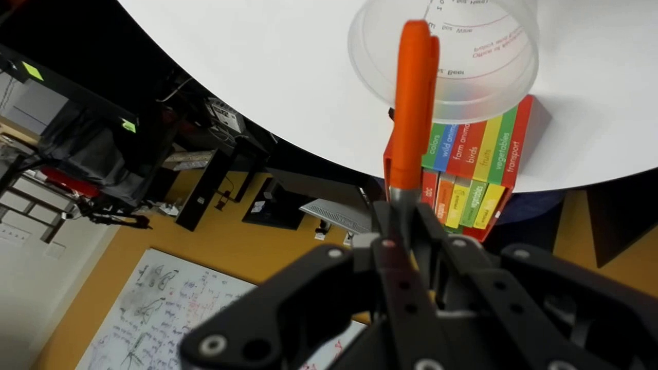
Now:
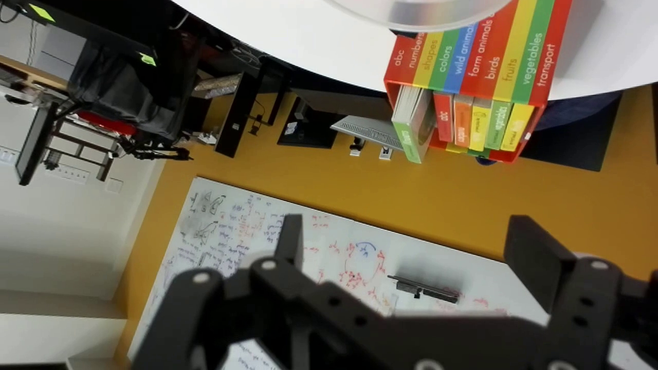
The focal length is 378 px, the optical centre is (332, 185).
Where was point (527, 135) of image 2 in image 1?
[497, 214]
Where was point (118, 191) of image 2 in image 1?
[57, 257]
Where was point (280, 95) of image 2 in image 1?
[251, 175]
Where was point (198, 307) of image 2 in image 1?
on the gripper
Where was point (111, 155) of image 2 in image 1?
[64, 216]
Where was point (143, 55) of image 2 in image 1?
[125, 121]
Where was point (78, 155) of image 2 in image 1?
[27, 213]
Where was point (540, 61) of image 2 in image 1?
[508, 153]
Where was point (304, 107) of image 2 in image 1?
[274, 187]
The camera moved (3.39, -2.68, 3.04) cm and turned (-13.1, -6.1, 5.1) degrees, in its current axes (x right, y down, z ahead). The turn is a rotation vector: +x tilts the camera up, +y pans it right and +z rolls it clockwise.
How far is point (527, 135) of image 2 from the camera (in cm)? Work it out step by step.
Match in image 1: (497, 214)
Lens distortion: small
With the camera's turn undone = (497, 214) rotated by (13.1, 6.1, -5.1) degrees = (548, 108)
Shift in y = 108 − 135 = -27 px
Pixels from centre = 108 − 185 = -77 px
Depth = (focal length × move down − pixels from centre × move ahead) / shift = (378 × (-2.68) − (-77) × 3.04) / (-27) = (-1013.04 − (-234.08)) / (-27) = -778.96 / (-27) = 28.9 cm
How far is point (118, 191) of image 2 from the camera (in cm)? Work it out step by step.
Match in image 1: (57, 257)
Lens distortion: small
With the camera's turn undone = (57, 257) rotated by (13.1, 6.1, -5.1) degrees = (123, 188)
Shift in x = 123 − 118 = 5 px, too small to triangulate
Estimated depth ≈ 354.6 cm
